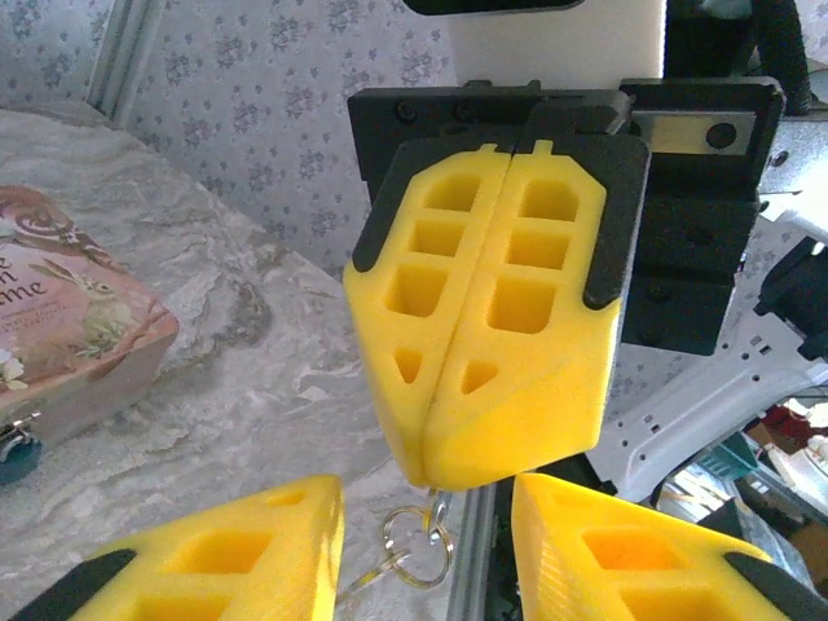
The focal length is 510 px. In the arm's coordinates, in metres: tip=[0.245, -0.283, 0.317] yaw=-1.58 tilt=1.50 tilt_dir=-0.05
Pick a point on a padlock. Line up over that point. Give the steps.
Padlock: at (13, 456)
Going straight down, the gripper lands at: (427, 502)
Gap right in the picture: about -0.133 m
Gap up in the picture: about 0.149 m
Picture right, in the arm's axes = (cos(yaw), sin(yaw)) = (cos(-1.58), sin(-1.58)) = (-0.009, -1.000)
Picture up, in the arm's axes = (-sin(yaw), cos(yaw)) = (1.000, -0.009)
Move = gap right * picture right + gap up * picture up = -0.133 * (-0.009, -1.000) + 0.149 * (1.000, -0.009) = (0.150, 0.132) m
Goal = tip + move = (0.245, -0.283) + (0.150, 0.132) = (0.395, -0.151) m
Length of the move = sqrt(0.150^2 + 0.132^2) = 0.200 m
Lined up before the move (within 0.02 m)? 0.200 >= 0.02, so no
